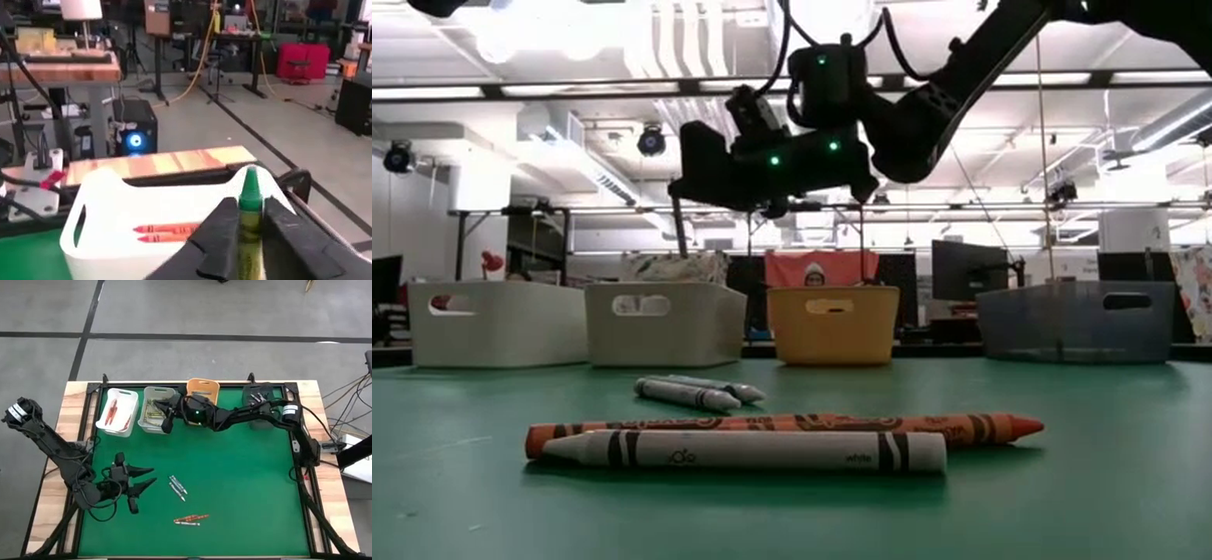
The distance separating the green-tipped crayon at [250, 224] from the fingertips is 0.8 centimeters.
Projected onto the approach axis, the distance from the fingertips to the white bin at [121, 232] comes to 18.1 centimeters.
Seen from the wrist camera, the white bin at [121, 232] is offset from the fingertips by 11.3 centimeters to the left.
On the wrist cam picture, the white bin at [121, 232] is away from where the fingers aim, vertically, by 12.5 centimeters down.
